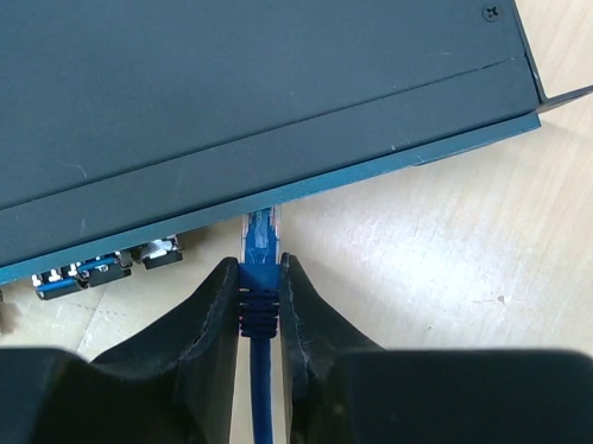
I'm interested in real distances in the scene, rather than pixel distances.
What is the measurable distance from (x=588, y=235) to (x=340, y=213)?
92mm

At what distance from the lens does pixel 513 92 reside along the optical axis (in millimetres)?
133

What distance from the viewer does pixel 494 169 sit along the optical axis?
177 millimetres

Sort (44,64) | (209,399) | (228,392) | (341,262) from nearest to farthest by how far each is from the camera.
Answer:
(209,399) < (228,392) < (44,64) < (341,262)

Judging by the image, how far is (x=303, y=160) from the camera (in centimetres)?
13.2

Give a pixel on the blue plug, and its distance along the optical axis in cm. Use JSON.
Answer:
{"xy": [262, 239], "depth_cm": 13.8}

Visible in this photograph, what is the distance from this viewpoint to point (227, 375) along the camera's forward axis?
104 mm

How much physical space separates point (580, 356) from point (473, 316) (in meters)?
0.15

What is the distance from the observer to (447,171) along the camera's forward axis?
17.6 cm

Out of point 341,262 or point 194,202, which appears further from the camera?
point 341,262

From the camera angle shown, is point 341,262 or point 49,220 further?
point 341,262

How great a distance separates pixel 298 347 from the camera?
3.10 inches

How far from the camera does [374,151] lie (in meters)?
0.13

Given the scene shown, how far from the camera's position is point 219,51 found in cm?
13.1

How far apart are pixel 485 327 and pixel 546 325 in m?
0.02

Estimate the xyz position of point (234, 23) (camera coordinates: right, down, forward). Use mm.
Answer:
(-18, -57, 131)

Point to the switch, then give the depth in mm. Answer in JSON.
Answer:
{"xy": [191, 61], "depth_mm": 131}

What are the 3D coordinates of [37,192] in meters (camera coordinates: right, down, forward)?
(-0.074, -0.008, 0.130)

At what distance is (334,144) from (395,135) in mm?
17
